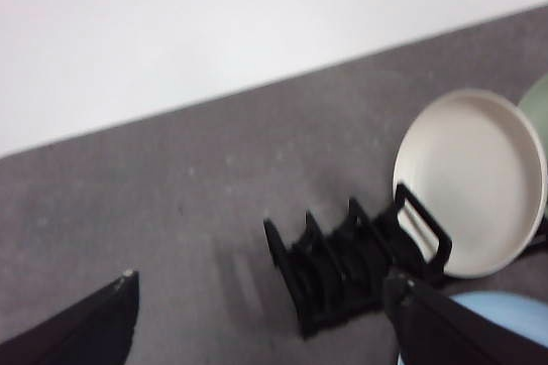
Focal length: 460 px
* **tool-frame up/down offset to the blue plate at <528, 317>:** down 21.5 cm
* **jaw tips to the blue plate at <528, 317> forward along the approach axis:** 28.4 cm
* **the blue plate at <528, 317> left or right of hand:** right
